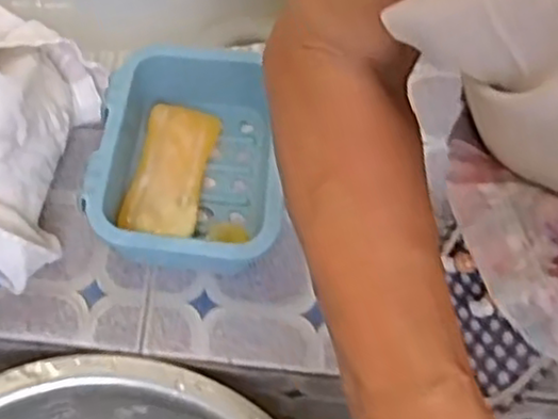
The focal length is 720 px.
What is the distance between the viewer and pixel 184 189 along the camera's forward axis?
53.1cm

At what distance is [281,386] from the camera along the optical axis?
20.41 inches

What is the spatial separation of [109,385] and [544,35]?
38.2 centimetres

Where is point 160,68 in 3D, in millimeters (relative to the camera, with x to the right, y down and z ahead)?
(-94, -110, 553)

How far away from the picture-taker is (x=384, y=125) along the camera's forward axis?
335 millimetres

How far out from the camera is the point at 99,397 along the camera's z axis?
0.48 m

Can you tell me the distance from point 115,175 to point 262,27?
36.9cm

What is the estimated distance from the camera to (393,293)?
12.32 inches

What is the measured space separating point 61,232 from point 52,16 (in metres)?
0.32

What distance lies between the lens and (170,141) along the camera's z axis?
541mm

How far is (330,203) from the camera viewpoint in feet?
1.07

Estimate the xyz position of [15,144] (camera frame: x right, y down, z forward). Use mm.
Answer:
(-176, -42, 461)

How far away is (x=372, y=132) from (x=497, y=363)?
0.20 meters

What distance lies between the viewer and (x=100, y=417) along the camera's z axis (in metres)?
0.48

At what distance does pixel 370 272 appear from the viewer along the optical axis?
31.7 centimetres

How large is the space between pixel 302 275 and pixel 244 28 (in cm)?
38.6

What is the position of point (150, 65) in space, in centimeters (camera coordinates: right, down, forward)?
(-10.1, -11.2, 55.0)
